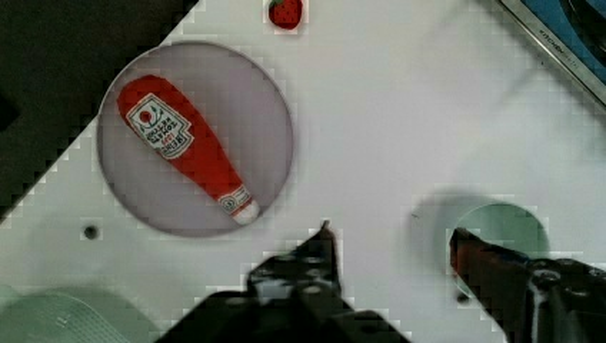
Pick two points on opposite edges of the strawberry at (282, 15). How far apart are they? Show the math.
True span ≈ 4.2 cm
Edge pixels: (269, 15), (300, 15)
Apparent span = 300 - 269 = 31 px
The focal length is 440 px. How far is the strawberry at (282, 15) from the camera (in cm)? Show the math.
Distance from the camera = focal length * true span / apparent span = 440 * 4.2 / 31 = 59.6 cm
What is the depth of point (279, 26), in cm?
58.8
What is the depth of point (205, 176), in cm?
54.1
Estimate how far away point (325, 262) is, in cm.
13.0
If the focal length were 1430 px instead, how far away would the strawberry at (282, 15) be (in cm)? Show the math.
Distance from the camera = focal length * true span / apparent span = 1430 * 4.2 / 31 = 193.7 cm
